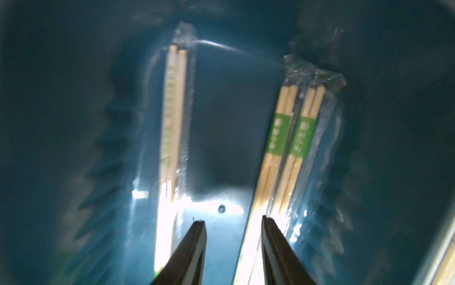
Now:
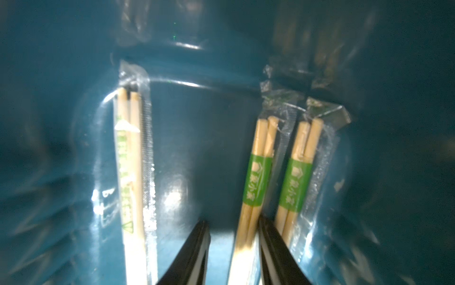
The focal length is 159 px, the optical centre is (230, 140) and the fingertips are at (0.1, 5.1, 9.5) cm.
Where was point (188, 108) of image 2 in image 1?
[225, 68]
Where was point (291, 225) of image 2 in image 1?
[297, 168]
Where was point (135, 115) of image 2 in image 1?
[182, 67]
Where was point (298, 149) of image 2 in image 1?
[307, 109]
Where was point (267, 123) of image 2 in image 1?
[289, 89]
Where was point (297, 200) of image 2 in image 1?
[303, 148]
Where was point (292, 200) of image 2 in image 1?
[299, 148]
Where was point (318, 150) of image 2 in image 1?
[321, 109]
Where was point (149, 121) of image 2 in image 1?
[193, 73]
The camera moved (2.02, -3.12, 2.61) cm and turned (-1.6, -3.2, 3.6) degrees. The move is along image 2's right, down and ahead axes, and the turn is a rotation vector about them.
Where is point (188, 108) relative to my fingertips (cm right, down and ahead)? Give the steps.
Same point in image 1: (225, 68)
Lens distortion: small, but non-square pixels can throw off triangulation
Depth by eye ~ 8.0 cm
Right of the camera = (x - centre x) * depth / focal length = (188 - 230) * 8.0 / 159 = -2.1 cm
Down from the camera = (y - centre y) * depth / focal length = (108 - 140) * 8.0 / 159 = -1.6 cm
From the fingertips = (right, down, depth) - fingertips = (-2.1, -1.6, 8.0) - (0.1, 5.1, 9.5) = (-2.2, -6.7, -1.5) cm
If I closed now, would that point be between the fingertips? no
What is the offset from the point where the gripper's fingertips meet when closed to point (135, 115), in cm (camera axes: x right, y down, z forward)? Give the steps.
Same point in image 1: (182, 67)
Lens distortion: small
Corrected for the turn = (182, 67) rotated by (1.6, 3.2, -3.6) degrees = (186, 66)
Disparity in x = 186 - 135 = 51 px
Pixels from centre = 186 - 230 = -44 px
Depth = (focal length * move right - pixels from centre * move ahead) / disparity = (159 * 2.02 - (-44) * 2.61) / 51 = (321.18 - (-114.84)) / 51 = 436.02 / 51 = 8.5 cm
Right of the camera = (x - centre x) * depth / focal length = (135 - 230) * 8.5 / 159 = -5.1 cm
Down from the camera = (y - centre y) * depth / focal length = (115 - 140) * 8.5 / 159 = -1.3 cm
From the fingertips = (right, down, depth) - fingertips = (-5.1, -1.3, 8.5) - (0.1, 5.1, 9.5) = (-5.2, -6.4, -1.0) cm
If I closed now, would that point be between the fingertips? no
